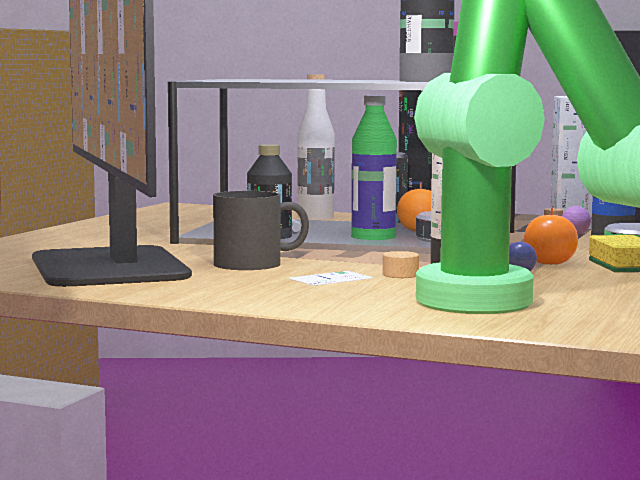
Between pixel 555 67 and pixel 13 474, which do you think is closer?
pixel 555 67

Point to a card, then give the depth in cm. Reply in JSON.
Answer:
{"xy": [330, 278], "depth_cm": 141.3}

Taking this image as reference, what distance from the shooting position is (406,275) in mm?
1420

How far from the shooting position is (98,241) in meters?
1.695

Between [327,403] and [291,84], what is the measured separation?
2498mm

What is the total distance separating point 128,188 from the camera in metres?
1.447

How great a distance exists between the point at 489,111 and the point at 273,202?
368 millimetres

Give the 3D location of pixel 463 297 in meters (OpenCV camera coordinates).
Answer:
(0.146, 0.058, 1.219)

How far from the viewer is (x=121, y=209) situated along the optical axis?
57.00 inches

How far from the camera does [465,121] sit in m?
1.185

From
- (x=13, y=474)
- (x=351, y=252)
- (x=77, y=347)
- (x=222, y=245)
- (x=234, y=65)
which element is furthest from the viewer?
(x=234, y=65)

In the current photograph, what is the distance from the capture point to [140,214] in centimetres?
198.8

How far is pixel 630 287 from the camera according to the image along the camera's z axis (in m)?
1.369

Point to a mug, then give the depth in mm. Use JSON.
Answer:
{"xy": [251, 229], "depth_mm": 1462}

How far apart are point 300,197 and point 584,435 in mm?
2024

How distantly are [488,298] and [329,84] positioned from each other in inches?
19.25

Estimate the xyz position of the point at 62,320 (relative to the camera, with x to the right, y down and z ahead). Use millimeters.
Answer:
(-280, 88, 1306)

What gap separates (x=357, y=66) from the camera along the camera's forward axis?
444.5cm

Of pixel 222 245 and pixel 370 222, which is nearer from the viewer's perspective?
pixel 222 245
